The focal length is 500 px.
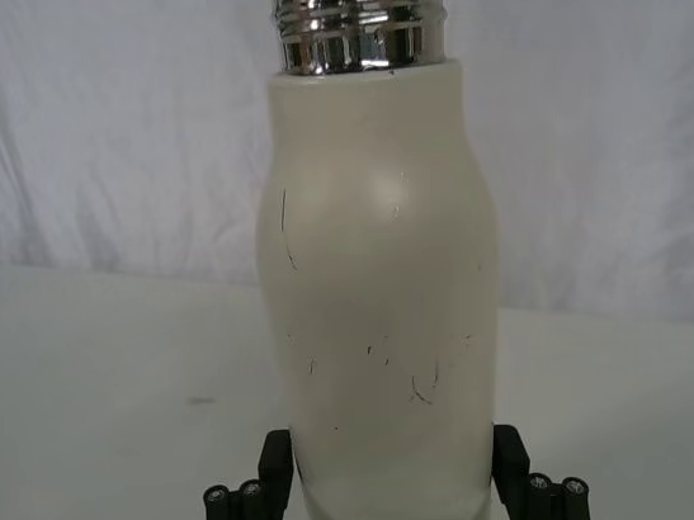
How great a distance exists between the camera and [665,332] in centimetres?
38.4

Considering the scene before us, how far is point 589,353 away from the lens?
36.9 cm

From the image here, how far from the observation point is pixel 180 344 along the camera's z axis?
1.409 feet

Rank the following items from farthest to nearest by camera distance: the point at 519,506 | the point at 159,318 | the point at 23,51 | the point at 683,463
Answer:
the point at 23,51, the point at 159,318, the point at 683,463, the point at 519,506

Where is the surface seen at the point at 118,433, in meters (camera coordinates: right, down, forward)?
(-0.151, 0.114, 0.330)

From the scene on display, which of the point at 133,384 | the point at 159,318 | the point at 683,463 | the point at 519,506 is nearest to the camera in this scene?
the point at 519,506

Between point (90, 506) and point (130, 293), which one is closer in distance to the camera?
point (90, 506)

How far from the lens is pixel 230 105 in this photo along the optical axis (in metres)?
0.512

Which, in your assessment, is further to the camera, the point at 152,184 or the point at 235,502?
the point at 152,184

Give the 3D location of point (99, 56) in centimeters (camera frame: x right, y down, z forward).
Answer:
(-26.1, -21.5, 54.7)

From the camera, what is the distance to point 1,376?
0.409 m

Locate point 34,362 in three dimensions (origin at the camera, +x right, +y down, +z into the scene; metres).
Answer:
(-0.261, 0.086, 0.425)

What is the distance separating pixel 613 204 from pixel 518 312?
0.397ft

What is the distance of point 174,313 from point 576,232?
377 mm

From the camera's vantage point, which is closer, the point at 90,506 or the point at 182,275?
the point at 90,506

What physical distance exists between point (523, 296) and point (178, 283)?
358 mm

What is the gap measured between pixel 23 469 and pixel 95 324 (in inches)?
7.29

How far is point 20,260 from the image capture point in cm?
73.3

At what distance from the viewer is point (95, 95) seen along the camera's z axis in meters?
0.569

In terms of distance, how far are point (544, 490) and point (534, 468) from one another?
151mm

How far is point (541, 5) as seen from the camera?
1.228 feet

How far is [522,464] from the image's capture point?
0.484 feet

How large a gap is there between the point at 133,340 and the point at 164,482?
0.185m
